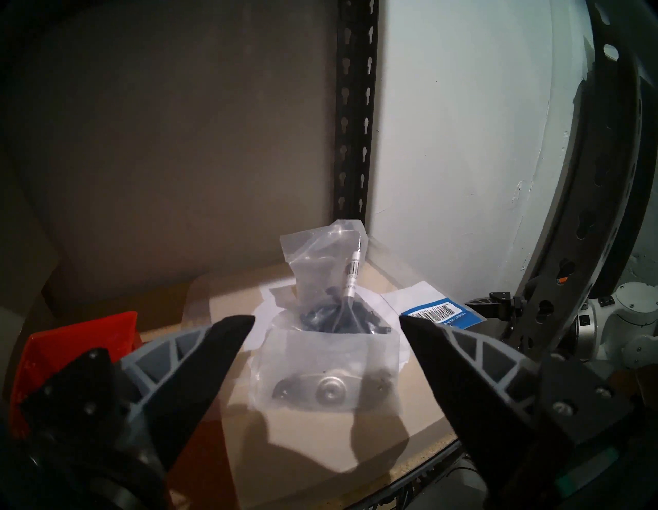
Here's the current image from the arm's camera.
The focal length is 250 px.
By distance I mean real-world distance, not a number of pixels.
distance between pixel (241, 124) and pixel (126, 368)	30.5 cm
closest between pixel (533, 196) and pixel (267, 488)	pixel (267, 488)
depth reading for pixel (241, 124)	29.4 cm
Euclidean distance pixel (492, 110) to pixel (267, 488)	67.3 cm
pixel (126, 368) camera depth	6.2 cm
lens-to-pixel (316, 475) distance	11.1 cm
pixel (492, 110) observed depth	46.9 cm
